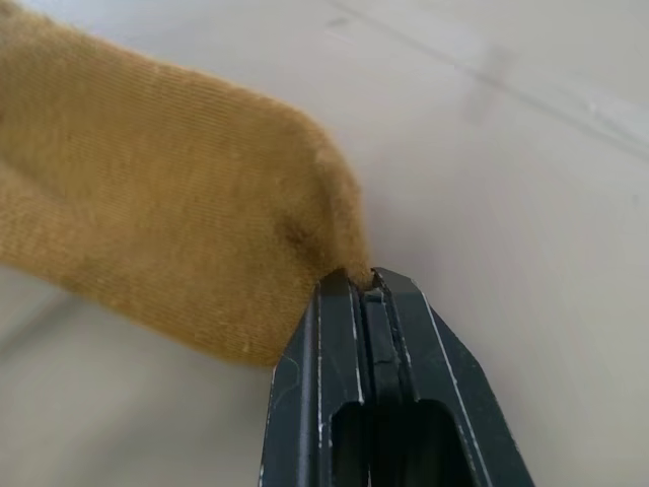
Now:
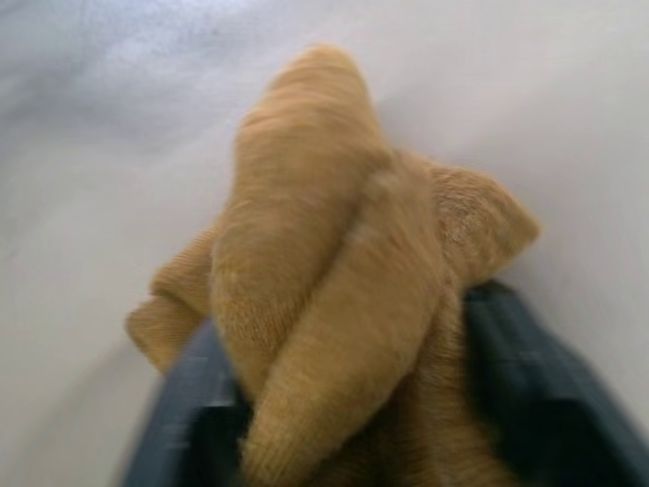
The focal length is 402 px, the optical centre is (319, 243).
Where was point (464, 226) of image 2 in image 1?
moved
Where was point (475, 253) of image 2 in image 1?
moved
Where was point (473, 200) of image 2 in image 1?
moved
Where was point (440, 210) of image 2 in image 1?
moved
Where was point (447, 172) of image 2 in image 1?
moved
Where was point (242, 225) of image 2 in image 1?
moved
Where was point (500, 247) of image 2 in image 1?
moved
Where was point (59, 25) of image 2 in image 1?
out of view
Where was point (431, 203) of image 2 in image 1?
moved
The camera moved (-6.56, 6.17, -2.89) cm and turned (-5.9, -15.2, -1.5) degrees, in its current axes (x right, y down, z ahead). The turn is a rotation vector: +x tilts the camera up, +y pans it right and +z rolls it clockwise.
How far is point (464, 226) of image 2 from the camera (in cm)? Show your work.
Same point in image 1: it moved, so can't triangulate
Depth ~ 8.2 cm
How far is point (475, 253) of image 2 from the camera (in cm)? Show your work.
Same point in image 1: it moved, so can't triangulate
Depth ~ 8.1 cm
